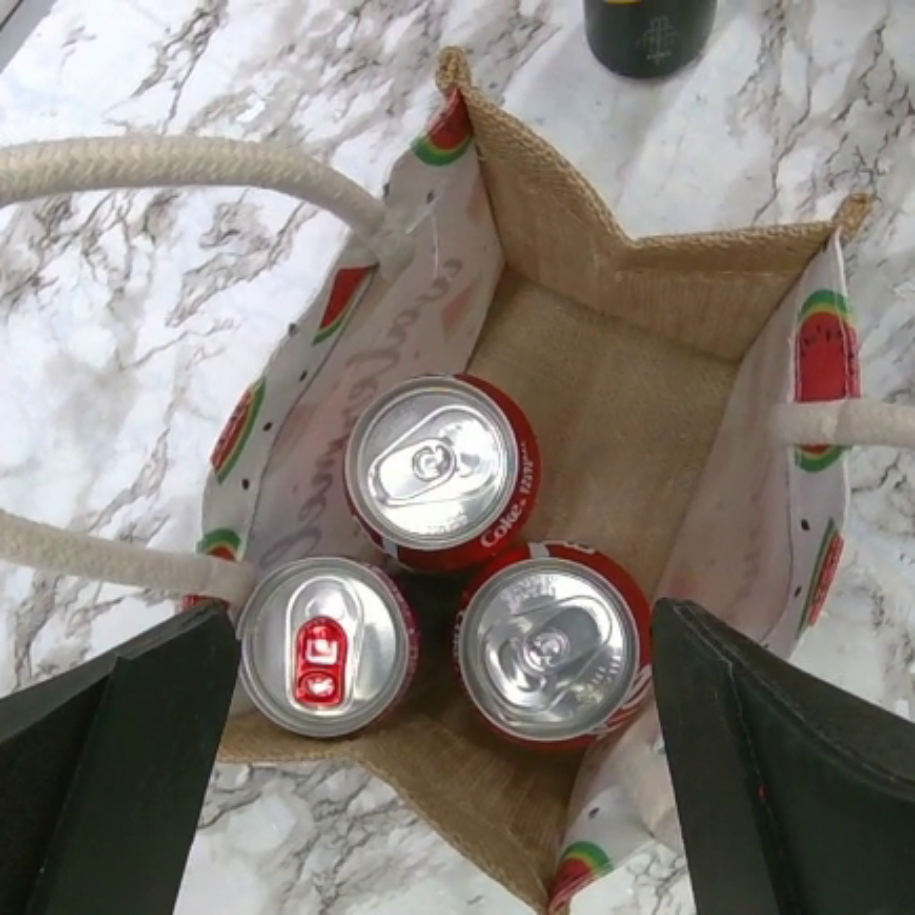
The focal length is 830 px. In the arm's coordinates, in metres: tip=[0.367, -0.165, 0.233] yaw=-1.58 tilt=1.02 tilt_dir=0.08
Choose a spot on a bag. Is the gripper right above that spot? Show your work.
Bag: at (680, 369)
Spot straight below the gripper: (504, 622)
Gap right in the picture ≈ 0.065 m
Gap up in the picture ≈ 0.109 m
Picture right, in the arm's axes = (cos(yaw), sin(yaw)) = (cos(-1.58), sin(-1.58)) = (-0.009, -1.000)
Picture up, in the arm's axes = (-sin(yaw), cos(yaw)) = (1.000, -0.009)
Move = gap right * picture right + gap up * picture up = 0.065 * (-0.009, -1.000) + 0.109 * (1.000, -0.009) = (0.108, -0.066) m
New position = tip + move = (0.367, -0.165) + (0.108, -0.066) = (0.475, -0.231) m
Distance to move = sqrt(0.108^2 + (-0.066)^2) = 0.127 m
Lined up (within 0.02 m)? 0.127 >= 0.02, so no
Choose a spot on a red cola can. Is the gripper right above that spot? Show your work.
Red cola can: at (442, 451)
Spot straight below the gripper: (504, 622)
Gap right in the picture ≈ -0.018 m
Gap up in the picture ≈ 0.052 m
Picture right, in the arm's axes = (cos(yaw), sin(yaw)) = (cos(-1.58), sin(-1.58)) = (-0.009, -1.000)
Picture up, in the arm's axes = (-sin(yaw), cos(yaw)) = (1.000, -0.009)
Move = gap right * picture right + gap up * picture up = -0.018 * (-0.009, -1.000) + 0.052 * (1.000, -0.009) = (0.052, 0.018) m
New position = tip + move = (0.367, -0.165) + (0.052, 0.018) = (0.419, -0.147) m
Distance to move = sqrt(0.052^2 + 0.018^2) = 0.055 m
Lined up (within 0.02 m)? 0.055 >= 0.02, so no
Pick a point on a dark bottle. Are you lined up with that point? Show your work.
Dark bottle: at (638, 36)
Spot straight below the gripper: (504, 622)
Gap right in the picture ≈ 0.050 m
Gap up in the picture ≈ 0.239 m
Picture right, in the arm's axes = (cos(yaw), sin(yaw)) = (cos(-1.58), sin(-1.58)) = (-0.009, -1.000)
Picture up, in the arm's axes = (-sin(yaw), cos(yaw)) = (1.000, -0.009)
Move = gap right * picture right + gap up * picture up = 0.050 * (-0.009, -1.000) + 0.239 * (1.000, -0.009) = (0.239, -0.052) m
New position = tip + move = (0.367, -0.165) + (0.239, -0.052) = (0.606, -0.217) m
Distance to move = sqrt(0.239^2 + (-0.052)^2) = 0.245 m
Lined up (within 0.02 m)? 0.245 >= 0.02, so no
